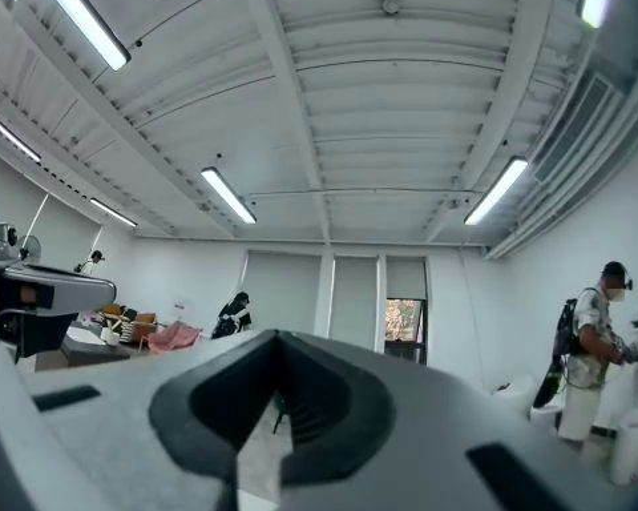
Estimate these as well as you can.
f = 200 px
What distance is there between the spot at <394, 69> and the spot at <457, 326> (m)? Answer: 3.42 m.
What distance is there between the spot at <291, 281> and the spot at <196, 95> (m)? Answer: 3.01 m.
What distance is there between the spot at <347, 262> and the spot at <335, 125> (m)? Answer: 2.40 m.
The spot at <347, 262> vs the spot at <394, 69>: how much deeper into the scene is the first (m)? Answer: 2.53 m.
